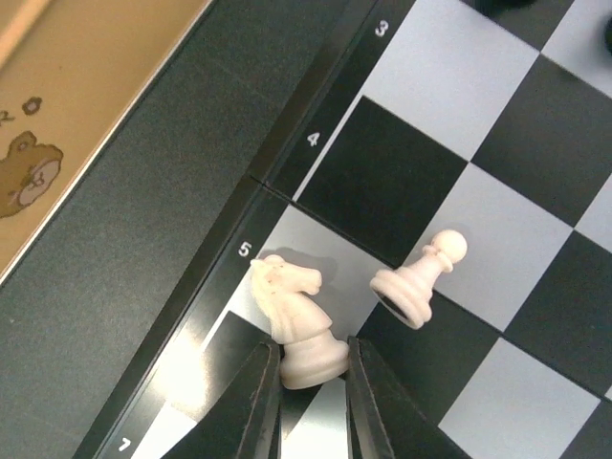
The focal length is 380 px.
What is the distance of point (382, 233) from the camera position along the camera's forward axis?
95 mm

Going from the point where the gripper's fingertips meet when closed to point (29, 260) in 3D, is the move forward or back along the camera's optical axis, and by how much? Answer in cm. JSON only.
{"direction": "forward", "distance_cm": 1.8}

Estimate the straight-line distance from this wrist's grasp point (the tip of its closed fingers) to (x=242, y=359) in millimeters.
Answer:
19

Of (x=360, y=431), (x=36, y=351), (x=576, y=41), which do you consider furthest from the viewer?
(x=36, y=351)

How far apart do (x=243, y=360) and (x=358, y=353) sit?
3.4cm

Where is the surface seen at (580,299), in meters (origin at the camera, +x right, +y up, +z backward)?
(0.071, -0.018, -0.095)

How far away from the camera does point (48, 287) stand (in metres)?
0.114

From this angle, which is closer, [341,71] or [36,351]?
[341,71]

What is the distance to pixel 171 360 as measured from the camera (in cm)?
9.9

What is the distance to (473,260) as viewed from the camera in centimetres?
9.5

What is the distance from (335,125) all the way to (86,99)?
0.202ft

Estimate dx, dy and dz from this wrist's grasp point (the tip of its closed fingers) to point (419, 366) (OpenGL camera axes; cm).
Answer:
(2.8, -0.2, -0.1)

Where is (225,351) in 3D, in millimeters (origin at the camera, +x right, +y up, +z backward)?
(-20, -32, -98)

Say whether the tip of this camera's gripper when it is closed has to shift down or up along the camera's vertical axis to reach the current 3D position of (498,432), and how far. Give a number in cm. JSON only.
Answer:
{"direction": "down", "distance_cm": 2.0}

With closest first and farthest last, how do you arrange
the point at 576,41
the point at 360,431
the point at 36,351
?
the point at 360,431
the point at 576,41
the point at 36,351

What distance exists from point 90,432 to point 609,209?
0.490ft

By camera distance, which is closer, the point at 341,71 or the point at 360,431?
the point at 360,431

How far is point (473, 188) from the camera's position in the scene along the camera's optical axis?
94 millimetres

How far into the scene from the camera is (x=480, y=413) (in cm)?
9.7

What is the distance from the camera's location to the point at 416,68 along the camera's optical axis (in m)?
0.092

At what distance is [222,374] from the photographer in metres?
0.099

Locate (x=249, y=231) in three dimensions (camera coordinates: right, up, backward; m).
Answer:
(-0.014, 0.000, -0.096)

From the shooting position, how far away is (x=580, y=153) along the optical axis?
0.092m

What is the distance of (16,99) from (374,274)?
3.42 inches

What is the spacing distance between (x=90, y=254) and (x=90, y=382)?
40 millimetres

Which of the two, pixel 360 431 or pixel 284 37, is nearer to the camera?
pixel 360 431

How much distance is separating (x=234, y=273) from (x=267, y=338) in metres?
0.019
